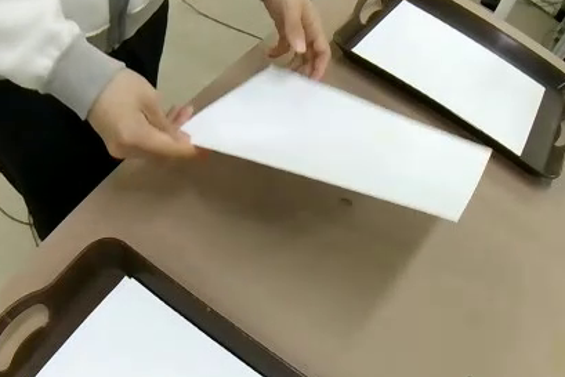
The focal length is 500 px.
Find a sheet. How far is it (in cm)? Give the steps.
Pixel: (297, 124)
Edge pixels: (218, 100), (480, 178)
Size in the image = sqrt((480 - 218)**2 + (178 - 100)**2) = 273 px
Real size ~ 30.7 cm
Distance from the camera = focal length * real size / size in the image = 500 * 30.7 / 273 = 56.2 cm
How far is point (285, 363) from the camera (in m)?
0.46
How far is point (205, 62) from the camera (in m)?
1.84
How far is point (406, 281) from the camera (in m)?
0.56
